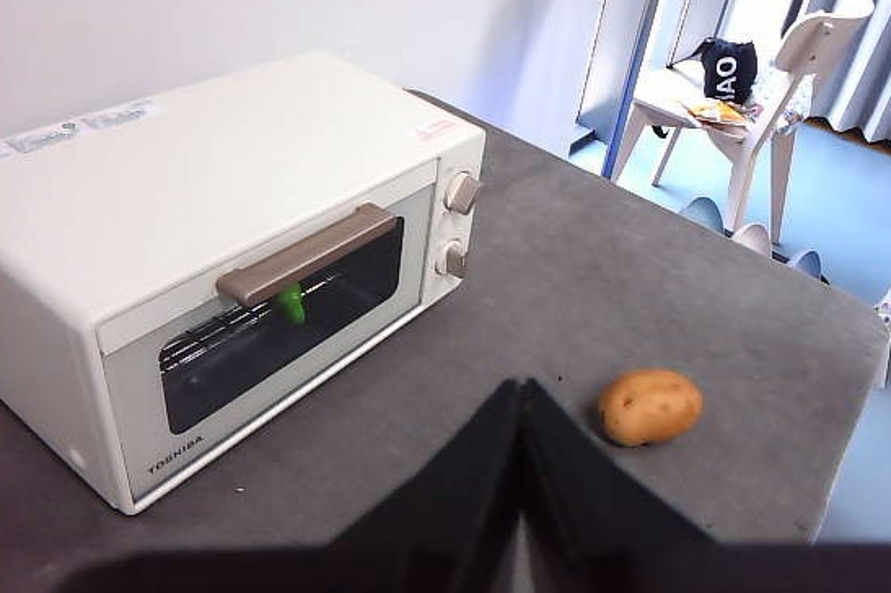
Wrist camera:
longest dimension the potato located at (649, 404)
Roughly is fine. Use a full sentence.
Physically, the potato located at (649, 404) is about 9 cm in length.
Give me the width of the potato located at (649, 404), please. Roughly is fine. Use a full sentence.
To fit around the potato located at (649, 404), the fingers should spread 6 cm.
